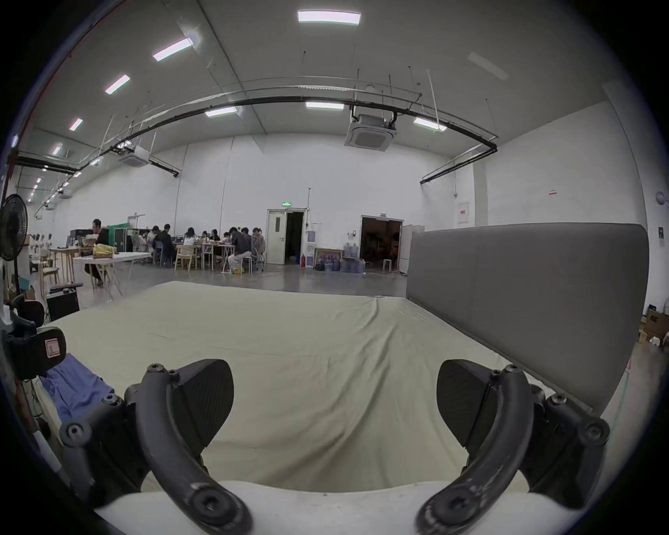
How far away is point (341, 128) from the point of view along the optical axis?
246.79 inches

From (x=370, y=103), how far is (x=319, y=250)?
4797 mm

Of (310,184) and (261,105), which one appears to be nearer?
(261,105)

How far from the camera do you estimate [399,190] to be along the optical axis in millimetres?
7182

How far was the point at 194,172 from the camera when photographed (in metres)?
6.488

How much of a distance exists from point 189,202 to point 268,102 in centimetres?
609.3

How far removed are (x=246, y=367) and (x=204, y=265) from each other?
6019mm

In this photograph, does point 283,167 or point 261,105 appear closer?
point 261,105

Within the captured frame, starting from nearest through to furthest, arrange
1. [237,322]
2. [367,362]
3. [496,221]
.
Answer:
1. [367,362]
2. [237,322]
3. [496,221]

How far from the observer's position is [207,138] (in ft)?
20.444

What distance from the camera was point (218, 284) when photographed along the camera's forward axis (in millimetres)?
3487

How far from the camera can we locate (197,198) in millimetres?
6644

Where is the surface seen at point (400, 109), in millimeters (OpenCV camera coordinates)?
(1319, -3147, 2977)

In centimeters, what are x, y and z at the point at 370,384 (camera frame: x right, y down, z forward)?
(9.9, 31.6, 46.8)

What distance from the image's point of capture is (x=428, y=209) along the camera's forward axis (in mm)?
7323

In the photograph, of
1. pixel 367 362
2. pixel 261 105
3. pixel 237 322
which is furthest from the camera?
pixel 261 105

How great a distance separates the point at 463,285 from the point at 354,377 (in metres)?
0.682

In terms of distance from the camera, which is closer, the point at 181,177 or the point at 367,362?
the point at 367,362

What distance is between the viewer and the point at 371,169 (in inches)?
276.53

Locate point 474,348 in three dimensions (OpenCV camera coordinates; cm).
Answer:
(56.3, 32.8, 62.6)

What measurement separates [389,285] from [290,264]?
13.191 ft

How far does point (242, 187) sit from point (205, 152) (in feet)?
8.963

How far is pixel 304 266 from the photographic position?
710.6cm
